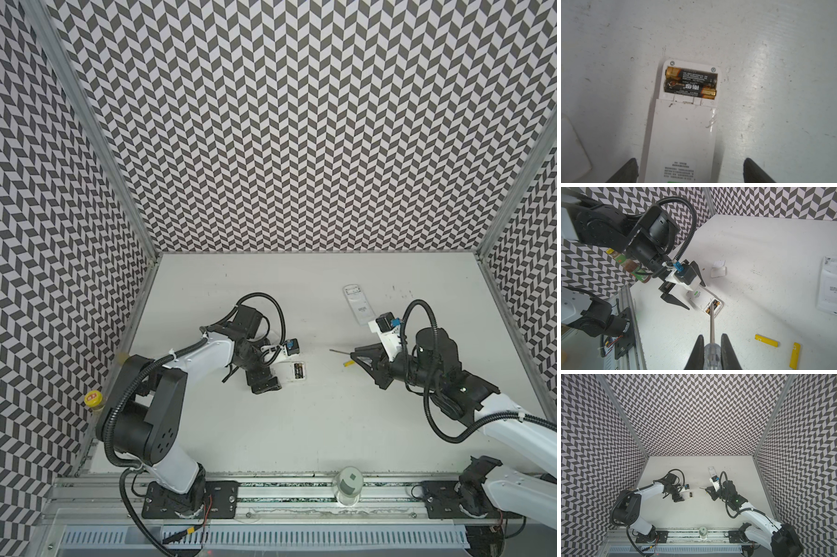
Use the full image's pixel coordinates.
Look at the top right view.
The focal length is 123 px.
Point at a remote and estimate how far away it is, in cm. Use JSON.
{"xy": [682, 135], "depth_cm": 10.7}
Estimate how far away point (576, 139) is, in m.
0.119
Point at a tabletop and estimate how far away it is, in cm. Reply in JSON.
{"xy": [575, 30], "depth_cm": 12.1}
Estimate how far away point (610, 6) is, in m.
0.122
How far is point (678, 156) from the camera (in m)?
0.106
